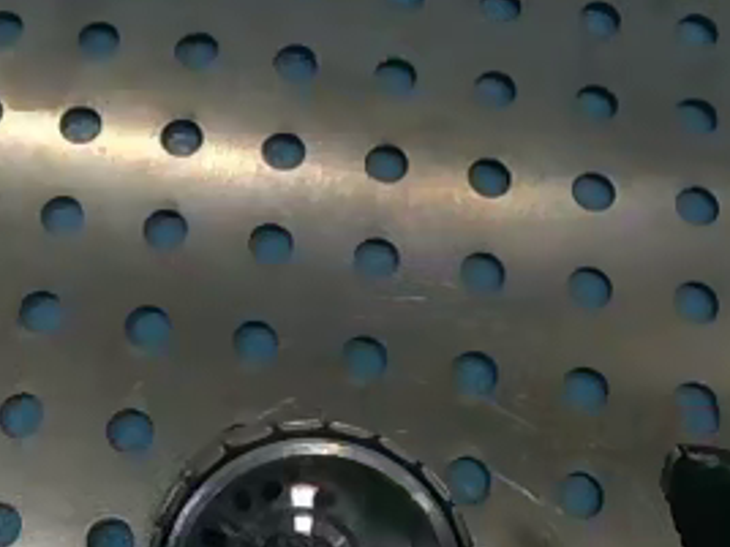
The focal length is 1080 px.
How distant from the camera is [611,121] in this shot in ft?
0.67

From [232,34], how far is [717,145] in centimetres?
8.9

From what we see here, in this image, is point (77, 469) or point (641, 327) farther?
point (641, 327)

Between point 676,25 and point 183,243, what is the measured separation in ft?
0.34

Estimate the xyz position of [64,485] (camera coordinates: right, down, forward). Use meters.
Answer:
(-0.046, 0.032, 0.159)

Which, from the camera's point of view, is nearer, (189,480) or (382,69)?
(189,480)

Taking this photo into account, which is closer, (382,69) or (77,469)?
(77,469)

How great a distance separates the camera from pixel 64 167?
182 millimetres

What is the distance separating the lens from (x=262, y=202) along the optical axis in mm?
186

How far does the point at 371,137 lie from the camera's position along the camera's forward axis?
0.20 m

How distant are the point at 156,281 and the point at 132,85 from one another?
0.04m

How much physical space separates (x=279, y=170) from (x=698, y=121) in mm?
79

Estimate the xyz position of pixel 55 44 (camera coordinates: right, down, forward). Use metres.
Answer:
(-0.056, -0.041, 0.191)

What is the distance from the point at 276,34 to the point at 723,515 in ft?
0.42

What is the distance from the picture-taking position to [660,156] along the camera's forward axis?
204mm

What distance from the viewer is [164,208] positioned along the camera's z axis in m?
0.18

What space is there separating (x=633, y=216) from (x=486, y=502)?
0.194 feet

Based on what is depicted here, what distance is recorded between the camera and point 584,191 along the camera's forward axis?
0.20 meters

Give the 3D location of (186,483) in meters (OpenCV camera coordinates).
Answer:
(-0.025, 0.030, 0.150)

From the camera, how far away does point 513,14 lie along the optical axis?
0.705 feet

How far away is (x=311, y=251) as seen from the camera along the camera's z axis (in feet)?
0.60
